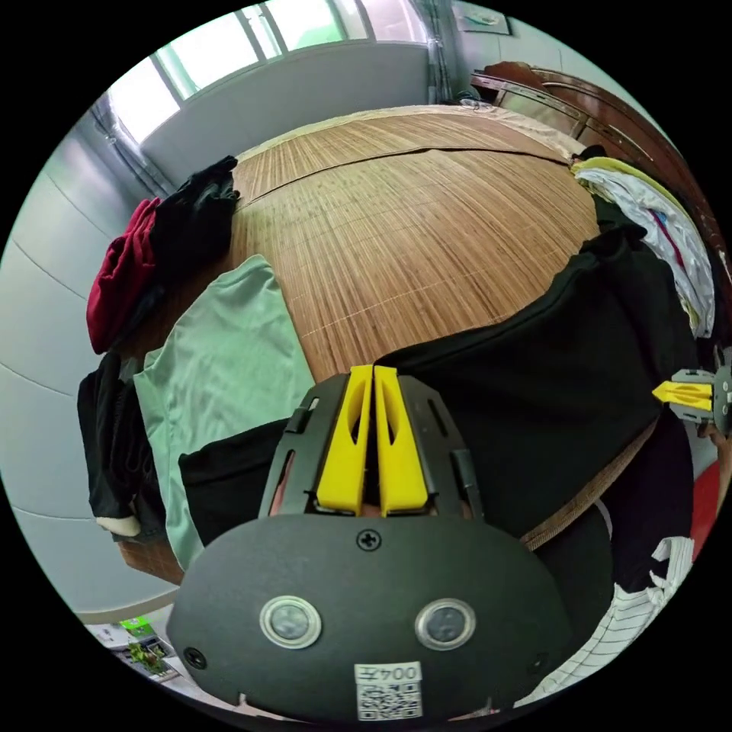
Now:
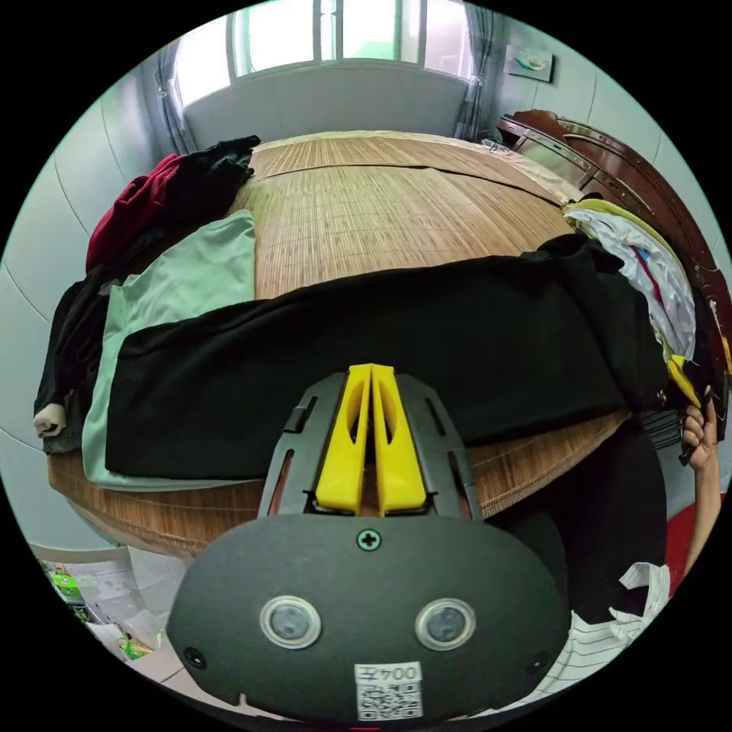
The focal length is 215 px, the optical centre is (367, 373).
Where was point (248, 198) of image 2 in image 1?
[246, 229]
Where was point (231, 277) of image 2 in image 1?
[273, 349]
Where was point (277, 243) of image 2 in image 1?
[309, 291]
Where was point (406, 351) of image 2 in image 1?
[490, 413]
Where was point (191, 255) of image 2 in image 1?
[212, 321]
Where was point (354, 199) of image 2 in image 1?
[371, 210]
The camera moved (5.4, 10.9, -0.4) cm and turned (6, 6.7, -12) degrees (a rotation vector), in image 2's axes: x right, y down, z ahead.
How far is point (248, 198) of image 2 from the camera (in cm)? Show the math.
Same point in image 1: (246, 229)
Lens distortion: too large to triangulate
Depth by eye ≈ 40.1 cm
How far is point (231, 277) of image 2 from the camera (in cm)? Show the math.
Same point in image 1: (273, 349)
Lens distortion: too large to triangulate
Depth by eye ≈ 26.7 cm
